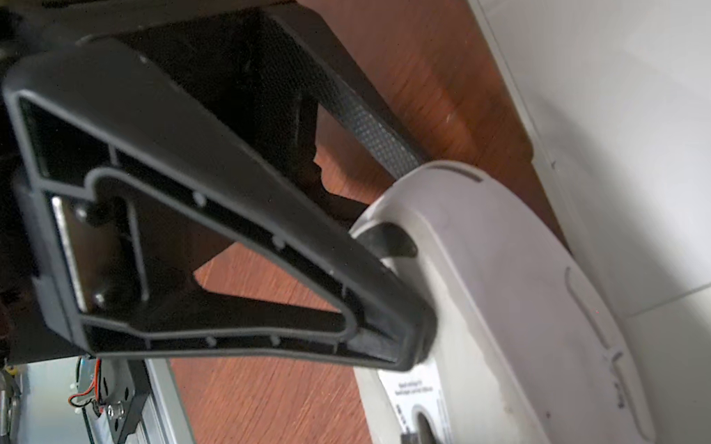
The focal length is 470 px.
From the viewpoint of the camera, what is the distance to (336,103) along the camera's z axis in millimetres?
131

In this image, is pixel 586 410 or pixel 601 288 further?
pixel 601 288

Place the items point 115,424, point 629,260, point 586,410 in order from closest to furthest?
point 586,410, point 629,260, point 115,424

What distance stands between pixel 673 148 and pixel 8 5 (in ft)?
0.473

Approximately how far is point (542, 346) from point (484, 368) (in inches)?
0.45

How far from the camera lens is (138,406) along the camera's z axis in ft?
1.152

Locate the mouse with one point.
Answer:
(534, 376)

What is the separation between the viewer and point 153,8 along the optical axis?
123 mm

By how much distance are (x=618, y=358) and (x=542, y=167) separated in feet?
0.159

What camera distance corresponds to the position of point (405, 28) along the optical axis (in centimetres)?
15.5

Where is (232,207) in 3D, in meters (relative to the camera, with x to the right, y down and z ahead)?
(-0.022, -0.002, 0.091)

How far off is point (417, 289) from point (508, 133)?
0.054 meters

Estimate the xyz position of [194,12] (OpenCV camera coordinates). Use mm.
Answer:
(-38, -48, 125)

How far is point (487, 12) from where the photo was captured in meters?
0.127

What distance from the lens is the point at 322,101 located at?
0.134 metres

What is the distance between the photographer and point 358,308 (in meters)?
0.095

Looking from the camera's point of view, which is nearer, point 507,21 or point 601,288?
point 601,288

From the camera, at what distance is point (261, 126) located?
0.152 meters
